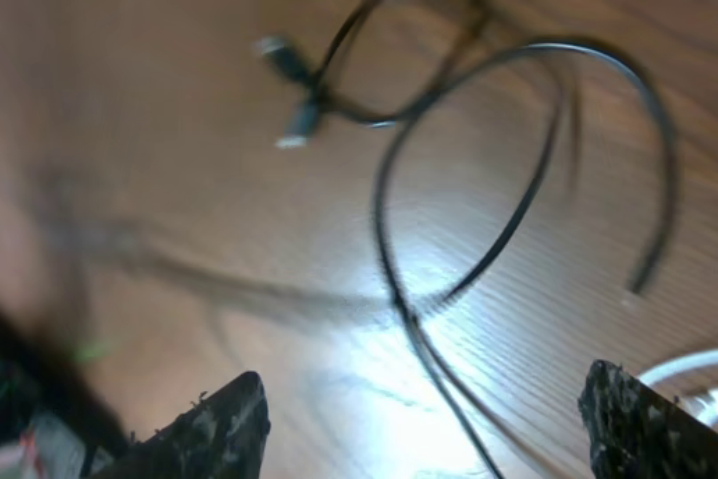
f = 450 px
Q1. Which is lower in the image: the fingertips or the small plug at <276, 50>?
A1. the fingertips

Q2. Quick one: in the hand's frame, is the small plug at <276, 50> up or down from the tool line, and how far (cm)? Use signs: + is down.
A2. -6.7

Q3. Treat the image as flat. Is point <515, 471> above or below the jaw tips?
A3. below

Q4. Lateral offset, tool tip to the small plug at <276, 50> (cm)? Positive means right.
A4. -8.7

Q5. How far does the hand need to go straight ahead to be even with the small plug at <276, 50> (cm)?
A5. 23.5

